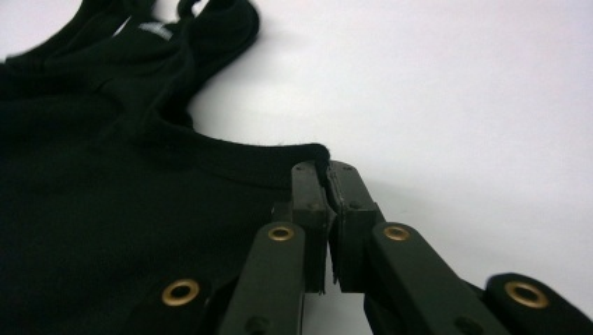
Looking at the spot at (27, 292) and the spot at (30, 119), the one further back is the spot at (30, 119).
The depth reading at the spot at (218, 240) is 142 mm.
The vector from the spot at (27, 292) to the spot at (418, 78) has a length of 235 mm.
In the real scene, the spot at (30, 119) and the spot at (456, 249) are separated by 263 mm, point to point.
